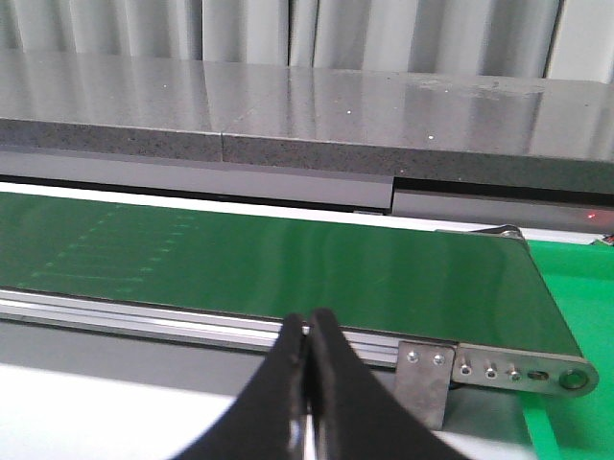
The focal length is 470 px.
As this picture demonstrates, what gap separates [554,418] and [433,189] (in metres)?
0.330

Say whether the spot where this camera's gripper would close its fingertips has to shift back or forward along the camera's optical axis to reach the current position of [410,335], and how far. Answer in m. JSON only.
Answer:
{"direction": "forward", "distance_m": 0.179}

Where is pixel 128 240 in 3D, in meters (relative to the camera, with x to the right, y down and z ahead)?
(-0.147, 0.018, 0.395)

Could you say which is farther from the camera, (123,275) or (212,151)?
(212,151)

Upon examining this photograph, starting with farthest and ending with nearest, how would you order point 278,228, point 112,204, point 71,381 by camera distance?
point 112,204 > point 278,228 > point 71,381

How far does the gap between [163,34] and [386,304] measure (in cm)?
117.2

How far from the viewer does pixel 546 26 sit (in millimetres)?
1045

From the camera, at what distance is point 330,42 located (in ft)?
3.875

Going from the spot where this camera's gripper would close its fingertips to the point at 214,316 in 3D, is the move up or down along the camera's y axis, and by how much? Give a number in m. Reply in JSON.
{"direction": "down", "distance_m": 0.032}

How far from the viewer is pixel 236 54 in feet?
4.143

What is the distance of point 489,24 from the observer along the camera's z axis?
1.083m

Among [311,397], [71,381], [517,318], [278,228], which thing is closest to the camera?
[311,397]

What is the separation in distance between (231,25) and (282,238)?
3.231 feet

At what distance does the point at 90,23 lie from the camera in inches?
49.95

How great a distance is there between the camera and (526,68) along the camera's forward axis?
109.1 cm

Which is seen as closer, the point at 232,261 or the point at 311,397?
the point at 311,397

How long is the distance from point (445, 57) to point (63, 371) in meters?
1.087

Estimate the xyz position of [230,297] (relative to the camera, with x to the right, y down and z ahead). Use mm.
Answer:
(-51, 54, 327)

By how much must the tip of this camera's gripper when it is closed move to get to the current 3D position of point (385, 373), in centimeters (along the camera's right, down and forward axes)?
(5.4, 7.7, 21.7)

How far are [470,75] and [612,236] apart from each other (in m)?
0.656

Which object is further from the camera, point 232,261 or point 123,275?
point 232,261

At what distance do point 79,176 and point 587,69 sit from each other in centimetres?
105.9

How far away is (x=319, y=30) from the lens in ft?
3.809

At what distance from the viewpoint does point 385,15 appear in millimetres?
1155

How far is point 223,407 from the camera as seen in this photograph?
0.330 metres

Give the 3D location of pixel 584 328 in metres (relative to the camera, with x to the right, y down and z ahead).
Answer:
(0.244, 0.095, 0.415)

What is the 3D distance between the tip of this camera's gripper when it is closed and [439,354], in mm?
198
